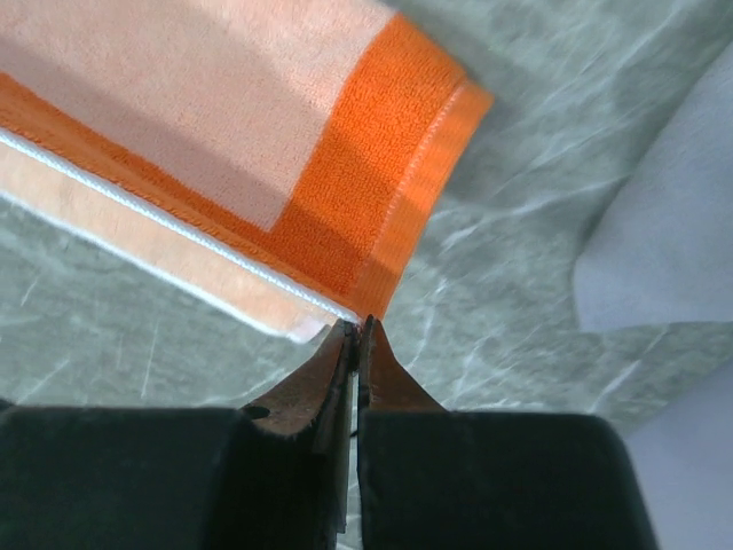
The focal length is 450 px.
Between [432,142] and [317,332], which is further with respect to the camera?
[317,332]

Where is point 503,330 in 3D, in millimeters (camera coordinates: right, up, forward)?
(78, -35, 273)

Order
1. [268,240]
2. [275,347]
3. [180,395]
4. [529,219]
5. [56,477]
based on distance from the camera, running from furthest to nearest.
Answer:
1. [180,395]
2. [275,347]
3. [529,219]
4. [268,240]
5. [56,477]

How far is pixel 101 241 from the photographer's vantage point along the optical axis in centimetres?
25.9

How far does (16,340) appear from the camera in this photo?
33.5cm

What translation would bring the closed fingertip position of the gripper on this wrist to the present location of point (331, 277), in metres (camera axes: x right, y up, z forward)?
(-0.012, 0.016, 0.028)

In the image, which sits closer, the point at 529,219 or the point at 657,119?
the point at 657,119

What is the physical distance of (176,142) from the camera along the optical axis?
18.2 cm

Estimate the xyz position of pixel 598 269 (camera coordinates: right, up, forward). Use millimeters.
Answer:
(117, 1, 234)

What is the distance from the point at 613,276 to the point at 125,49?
0.25 metres

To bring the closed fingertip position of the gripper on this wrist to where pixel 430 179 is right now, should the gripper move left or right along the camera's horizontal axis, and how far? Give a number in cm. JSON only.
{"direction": "right", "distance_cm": 2.9}

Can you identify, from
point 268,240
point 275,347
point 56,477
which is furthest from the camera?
point 275,347

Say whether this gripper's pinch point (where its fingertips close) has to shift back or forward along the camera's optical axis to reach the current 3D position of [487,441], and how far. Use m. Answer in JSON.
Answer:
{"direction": "back", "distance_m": 0.117}

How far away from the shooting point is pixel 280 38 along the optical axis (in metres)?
0.19

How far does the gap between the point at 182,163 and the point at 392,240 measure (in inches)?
3.57

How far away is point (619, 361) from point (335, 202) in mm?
205

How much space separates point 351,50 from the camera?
19.4 centimetres

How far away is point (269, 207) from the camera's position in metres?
0.18

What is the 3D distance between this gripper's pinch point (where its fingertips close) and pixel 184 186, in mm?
93

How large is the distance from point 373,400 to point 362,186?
12.6 centimetres

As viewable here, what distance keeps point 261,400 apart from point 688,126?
199 millimetres

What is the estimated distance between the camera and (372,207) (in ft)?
0.62

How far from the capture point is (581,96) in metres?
0.20

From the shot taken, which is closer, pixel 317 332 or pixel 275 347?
pixel 317 332

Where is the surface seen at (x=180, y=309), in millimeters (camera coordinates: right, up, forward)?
(-130, -25, 298)

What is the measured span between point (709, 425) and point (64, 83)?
391 millimetres

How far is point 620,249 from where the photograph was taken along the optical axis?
22.3 centimetres
